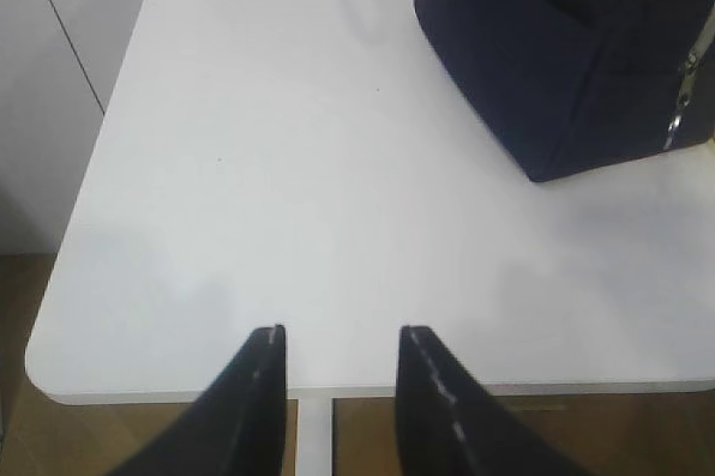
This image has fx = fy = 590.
Side of the bag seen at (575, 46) with respect to the end effector: left or right? Format: JSON -> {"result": "right"}
What is the projected distance from the fingertips to the bag along the approach direction, in millimeters? Format: JSON -> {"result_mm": 249}
